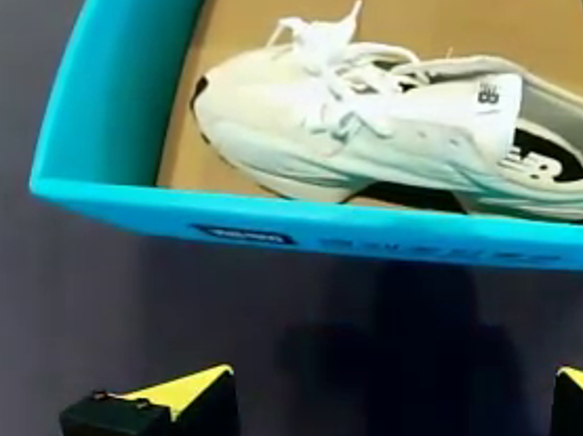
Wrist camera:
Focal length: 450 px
**Question:** Farther one, the spot at [173, 222] or the spot at [152, 116]?
**Answer:** The spot at [152, 116].

**Question:** Find the depth of the spot at [405, 81].
**Answer:** About 22.9 centimeters.

**Question:** How much distance separates the camera from the spot at [270, 78]?
**Answer:** About 26.6 centimeters.

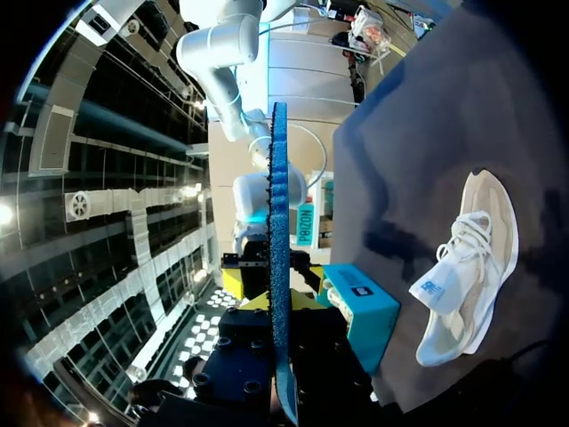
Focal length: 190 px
**Question:** Farther one, the spot at [352, 216] or the spot at [130, 153]?
**Answer:** The spot at [130, 153].

**Question:** Find the depth of the spot at [223, 182].
**Answer:** About 219.7 centimeters.

**Question:** How much distance separates the camera from the spot at [247, 292]?
**Answer:** About 29.4 centimeters.

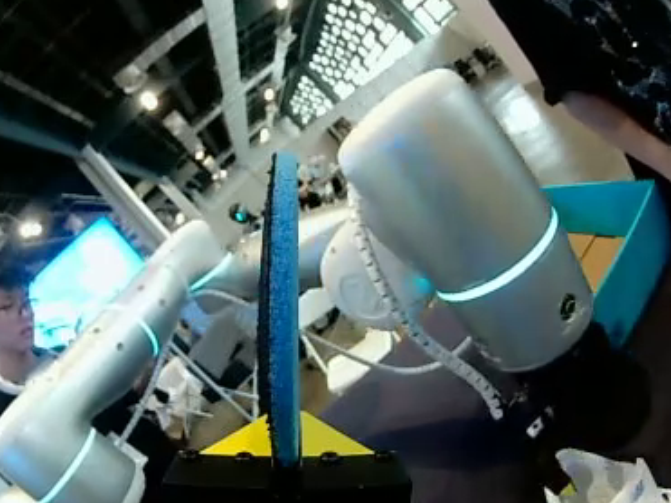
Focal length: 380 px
**Question:** Farther one, the spot at [404, 149] or the spot at [161, 76]?
**Answer:** The spot at [161, 76].

**Question:** Find the depth of the spot at [438, 502].
**Answer:** About 50.3 centimeters.

**Question:** How much distance separates the camera from the spot at [373, 447]?
**Answer:** About 72.8 centimeters.

